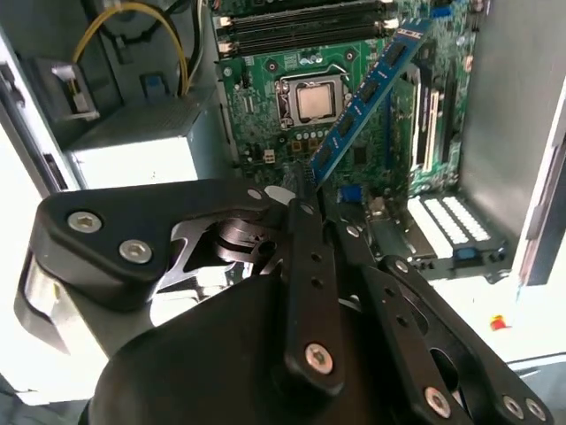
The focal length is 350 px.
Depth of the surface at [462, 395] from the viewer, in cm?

8.8 cm.

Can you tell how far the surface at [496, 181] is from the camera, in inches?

13.0 in.

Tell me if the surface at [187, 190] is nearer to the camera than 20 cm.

Yes.

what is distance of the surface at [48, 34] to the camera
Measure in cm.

24.7 cm.

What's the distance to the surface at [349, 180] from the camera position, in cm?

40.3 cm.

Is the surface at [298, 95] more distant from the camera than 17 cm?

Yes.

